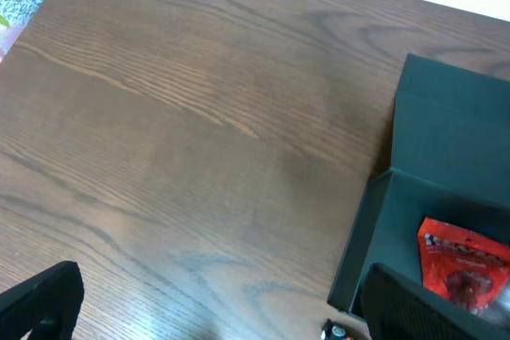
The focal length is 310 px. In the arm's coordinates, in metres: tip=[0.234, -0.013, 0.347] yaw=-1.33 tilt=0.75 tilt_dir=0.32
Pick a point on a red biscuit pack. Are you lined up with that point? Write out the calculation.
Red biscuit pack: at (467, 264)
Spot straight below the gripper: (234, 265)
Error right in the image ≈ 0.287 m
Error up in the image ≈ 0.003 m
Image right, in the arm's axes = (cos(yaw), sin(yaw)) = (cos(-1.33), sin(-1.33)) = (0.238, -0.971)
Image up, in the arm's axes = (-sin(yaw), cos(yaw)) = (0.971, 0.238)
Move = error right * image right + error up * image up = 0.287 * (0.238, -0.971) + 0.003 * (0.971, 0.238) = (0.071, -0.278) m
New position = tip + move = (0.234, -0.013) + (0.071, -0.278) = (0.305, -0.291) m
Length of the move = sqrt(0.071^2 + (-0.278)^2) = 0.287 m
Lined up (within 0.02 m)? 0.287 >= 0.02, so no
